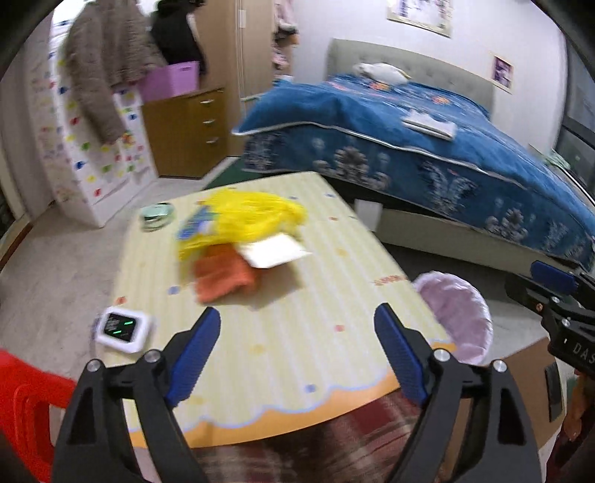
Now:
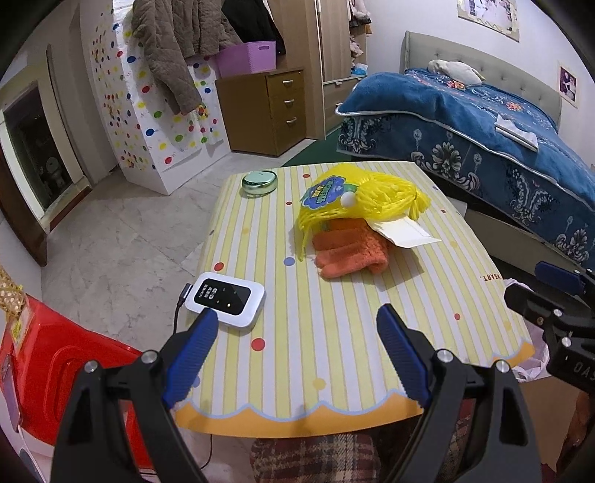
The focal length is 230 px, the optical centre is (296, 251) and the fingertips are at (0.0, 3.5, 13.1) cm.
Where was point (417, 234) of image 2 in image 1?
[286, 251]
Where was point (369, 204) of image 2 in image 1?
[231, 229]
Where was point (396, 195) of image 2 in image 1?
[263, 214]
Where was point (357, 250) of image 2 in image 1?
[227, 274]
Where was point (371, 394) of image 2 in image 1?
[246, 409]
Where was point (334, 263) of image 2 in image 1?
[208, 289]
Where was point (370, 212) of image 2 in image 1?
[234, 236]
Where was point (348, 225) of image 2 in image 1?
[219, 250]
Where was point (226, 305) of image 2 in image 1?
[121, 335]
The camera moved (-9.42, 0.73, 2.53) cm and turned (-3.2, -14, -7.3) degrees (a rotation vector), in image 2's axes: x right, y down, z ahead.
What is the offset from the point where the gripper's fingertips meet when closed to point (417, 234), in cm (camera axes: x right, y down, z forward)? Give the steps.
Match in image 1: (286, 251)
Lens distortion: too large to triangulate
Depth: about 26.3 cm
Right of the camera: about 15.4 cm
Down from the camera: about -2.1 cm
From the fingertips = (right, down, depth) - fingertips = (15.4, -2.1, 26.3) - (0.0, 3.5, 13.1) = (15.4, -5.6, 13.2) cm
Between the fingers? no
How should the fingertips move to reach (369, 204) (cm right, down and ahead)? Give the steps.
Match in image 1: (231, 229)
Lens distortion: too large to triangulate
Depth: about 24.8 cm
Right of the camera: about 8.2 cm
Down from the camera: about -5.4 cm
From the fingertips = (right, down, depth) - fingertips = (8.2, -5.4, 24.8) - (0.0, 3.5, 13.1) = (8.2, -8.9, 11.7) cm
Between the fingers? no
